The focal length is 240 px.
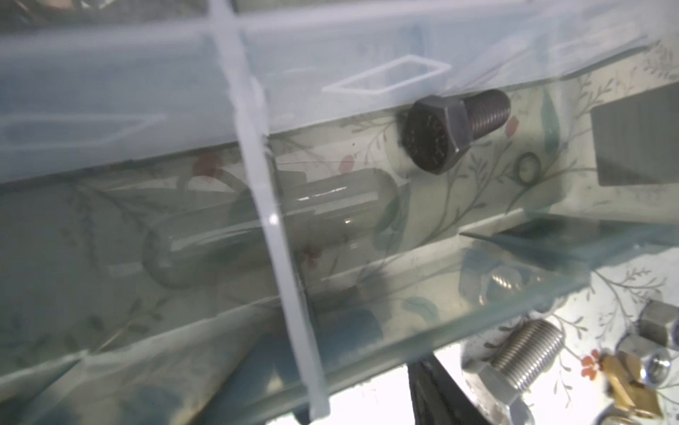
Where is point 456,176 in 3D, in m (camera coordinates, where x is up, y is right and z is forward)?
(0.015, 0.054, 0.110)

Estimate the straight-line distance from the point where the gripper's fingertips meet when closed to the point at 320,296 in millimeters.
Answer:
20

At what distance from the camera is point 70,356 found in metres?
0.082

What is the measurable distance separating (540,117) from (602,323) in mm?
123

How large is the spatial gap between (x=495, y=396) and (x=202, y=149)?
0.153 m

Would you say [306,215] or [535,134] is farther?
[535,134]

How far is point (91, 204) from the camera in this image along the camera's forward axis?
8.0 cm

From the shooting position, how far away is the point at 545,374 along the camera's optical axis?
135 millimetres

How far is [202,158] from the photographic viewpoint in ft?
0.283

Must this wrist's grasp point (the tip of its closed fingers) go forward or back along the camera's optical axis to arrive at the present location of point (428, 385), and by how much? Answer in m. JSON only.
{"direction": "back", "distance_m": 0.021}

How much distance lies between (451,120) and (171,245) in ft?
0.348

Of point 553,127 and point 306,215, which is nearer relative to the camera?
point 306,215

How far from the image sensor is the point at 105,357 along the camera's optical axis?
8.4cm

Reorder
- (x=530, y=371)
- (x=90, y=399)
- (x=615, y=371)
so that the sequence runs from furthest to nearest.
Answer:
(x=615, y=371)
(x=530, y=371)
(x=90, y=399)

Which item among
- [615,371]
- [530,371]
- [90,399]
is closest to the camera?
[90,399]

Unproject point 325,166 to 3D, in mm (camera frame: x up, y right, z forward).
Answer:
(17, -6, 96)

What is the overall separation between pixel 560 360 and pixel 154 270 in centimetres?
20.9

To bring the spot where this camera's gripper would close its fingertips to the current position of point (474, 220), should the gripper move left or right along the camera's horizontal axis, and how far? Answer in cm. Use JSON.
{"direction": "right", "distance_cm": 6.5}

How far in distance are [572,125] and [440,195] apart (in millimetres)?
83

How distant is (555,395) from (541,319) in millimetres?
52

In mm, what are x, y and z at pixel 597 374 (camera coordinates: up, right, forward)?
(-92, 156, 144)

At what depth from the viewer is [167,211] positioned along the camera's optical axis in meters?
0.085

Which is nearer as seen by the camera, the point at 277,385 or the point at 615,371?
the point at 277,385

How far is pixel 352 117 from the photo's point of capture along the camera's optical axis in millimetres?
97

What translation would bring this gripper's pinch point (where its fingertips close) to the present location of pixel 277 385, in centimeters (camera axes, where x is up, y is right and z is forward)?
(0.7, -1.6, -2.9)

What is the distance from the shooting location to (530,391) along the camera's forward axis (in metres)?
0.134

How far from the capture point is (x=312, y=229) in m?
0.096
